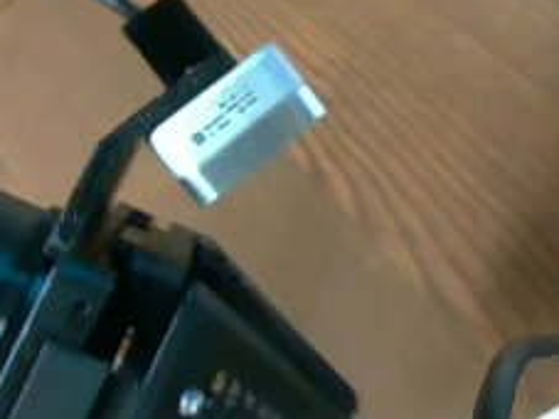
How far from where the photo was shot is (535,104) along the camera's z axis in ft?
1.582

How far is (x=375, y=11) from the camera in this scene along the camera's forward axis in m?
0.603

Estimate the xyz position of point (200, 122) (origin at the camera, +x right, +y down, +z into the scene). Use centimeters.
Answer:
(-1.9, -2.2, 21.5)

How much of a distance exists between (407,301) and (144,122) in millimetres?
274

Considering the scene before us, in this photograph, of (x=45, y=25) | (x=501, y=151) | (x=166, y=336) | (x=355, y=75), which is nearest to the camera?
(x=166, y=336)

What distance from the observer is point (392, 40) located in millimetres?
576

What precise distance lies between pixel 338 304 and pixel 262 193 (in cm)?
11.4

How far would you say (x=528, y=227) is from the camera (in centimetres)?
44.0

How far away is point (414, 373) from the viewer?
0.430 m

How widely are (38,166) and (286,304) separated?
297 mm

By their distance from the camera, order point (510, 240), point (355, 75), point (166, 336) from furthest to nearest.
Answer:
point (355, 75)
point (510, 240)
point (166, 336)

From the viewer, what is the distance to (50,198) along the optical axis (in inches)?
26.52

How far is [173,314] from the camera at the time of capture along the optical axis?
0.678 feet

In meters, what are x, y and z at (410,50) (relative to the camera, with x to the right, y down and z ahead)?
(0.092, -0.112, 0.563)

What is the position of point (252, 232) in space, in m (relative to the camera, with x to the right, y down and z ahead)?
(-0.015, 0.016, 0.547)

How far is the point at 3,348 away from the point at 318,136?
37.4 centimetres

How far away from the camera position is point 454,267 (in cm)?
45.1

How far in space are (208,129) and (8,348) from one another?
7.2 cm

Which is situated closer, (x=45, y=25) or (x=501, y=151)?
(x=501, y=151)

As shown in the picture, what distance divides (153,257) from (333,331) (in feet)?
0.876

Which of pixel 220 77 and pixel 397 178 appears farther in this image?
pixel 397 178

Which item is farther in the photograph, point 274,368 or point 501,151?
point 501,151

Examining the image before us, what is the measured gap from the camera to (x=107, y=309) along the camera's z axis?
0.681 ft
